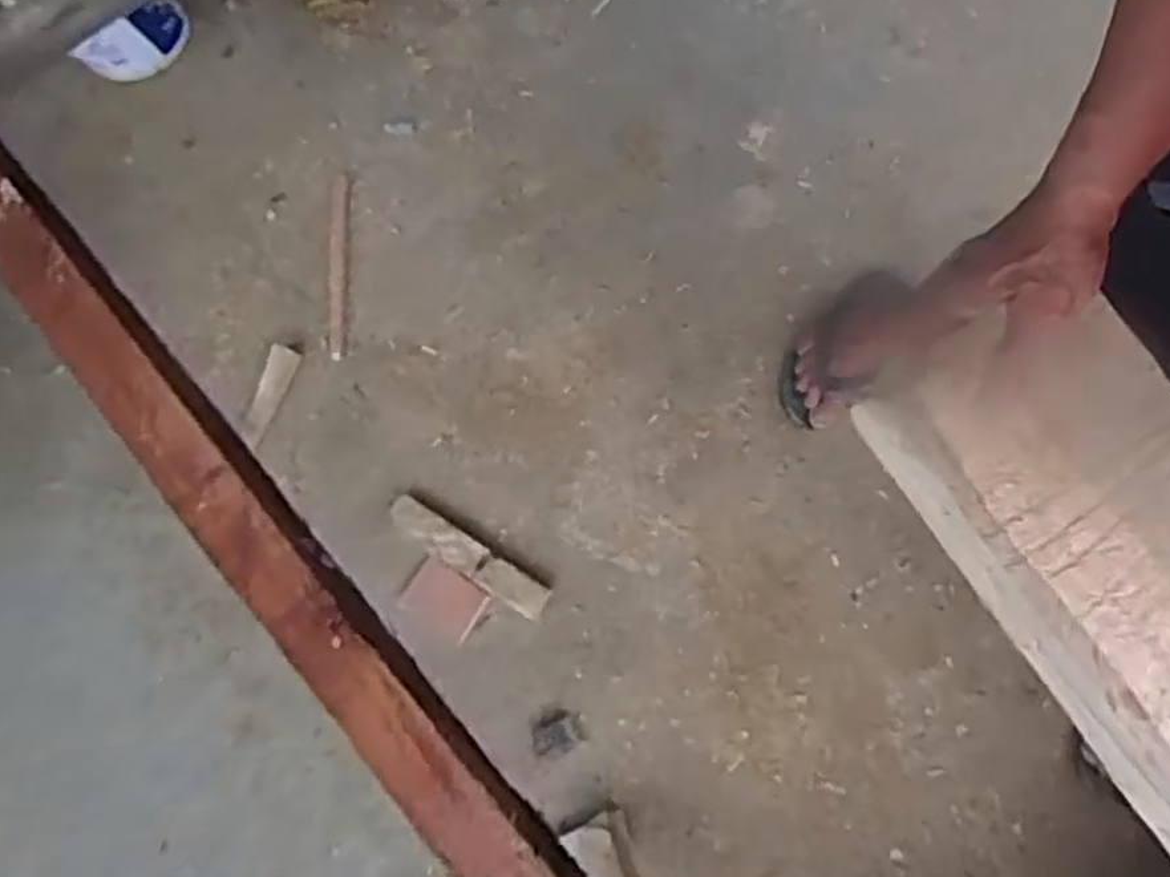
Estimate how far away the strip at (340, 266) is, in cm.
130.2
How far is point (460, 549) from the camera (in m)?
1.13
